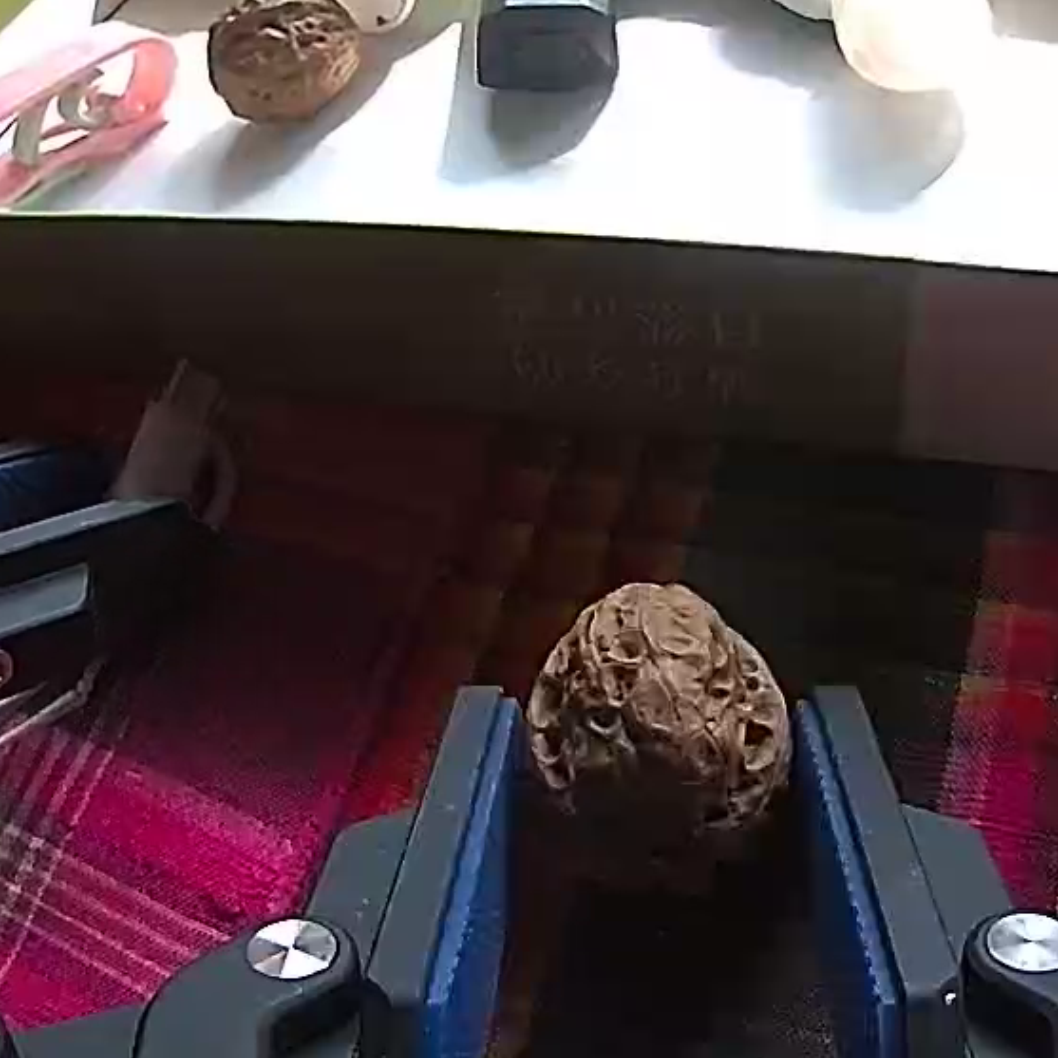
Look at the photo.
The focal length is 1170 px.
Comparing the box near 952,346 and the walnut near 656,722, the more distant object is the box.
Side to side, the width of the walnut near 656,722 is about 2.7 cm.
